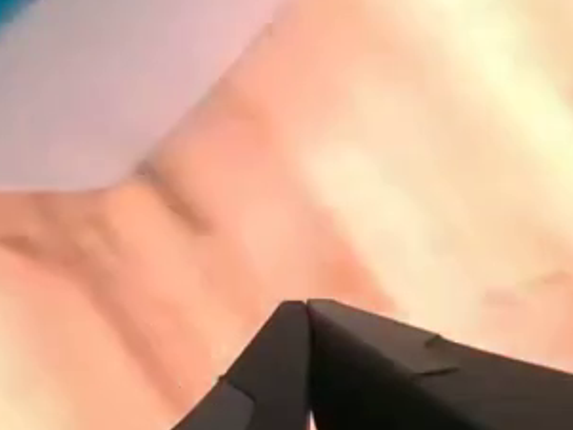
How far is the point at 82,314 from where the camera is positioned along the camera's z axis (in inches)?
12.90

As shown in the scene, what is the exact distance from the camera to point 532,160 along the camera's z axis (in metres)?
0.329

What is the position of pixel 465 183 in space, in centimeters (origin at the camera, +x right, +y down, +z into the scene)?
(9.3, -1.6, 32.9)

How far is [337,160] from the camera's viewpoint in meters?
0.329

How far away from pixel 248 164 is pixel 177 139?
0.133ft

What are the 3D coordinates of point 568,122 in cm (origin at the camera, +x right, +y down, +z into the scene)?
(14.5, -4.8, 32.9)

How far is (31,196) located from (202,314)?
0.115 m

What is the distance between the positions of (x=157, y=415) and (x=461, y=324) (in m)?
0.168

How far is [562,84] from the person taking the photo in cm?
32.9

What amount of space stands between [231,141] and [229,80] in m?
0.033

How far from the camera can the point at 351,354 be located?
82mm

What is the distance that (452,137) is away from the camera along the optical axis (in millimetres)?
329

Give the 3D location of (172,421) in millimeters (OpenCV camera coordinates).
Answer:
(-62, 111, 326)

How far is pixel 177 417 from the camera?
327mm

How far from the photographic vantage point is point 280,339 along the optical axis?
0.285 feet

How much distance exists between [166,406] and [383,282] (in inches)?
5.24

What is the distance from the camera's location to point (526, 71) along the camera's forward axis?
0.330 meters
